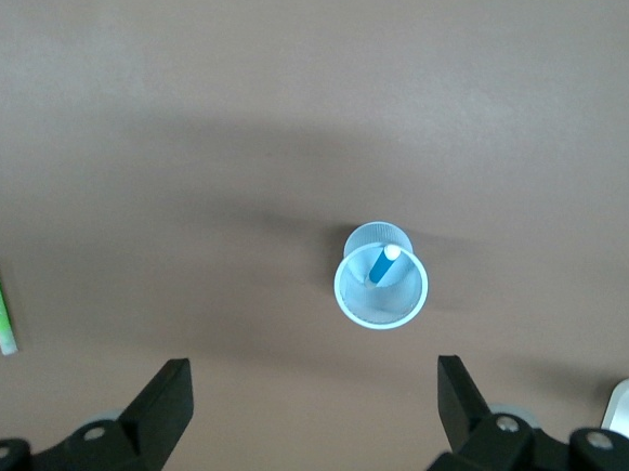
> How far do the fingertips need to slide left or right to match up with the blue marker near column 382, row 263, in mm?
52 mm to the right
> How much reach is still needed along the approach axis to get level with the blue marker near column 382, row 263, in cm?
roughly 24.6 cm
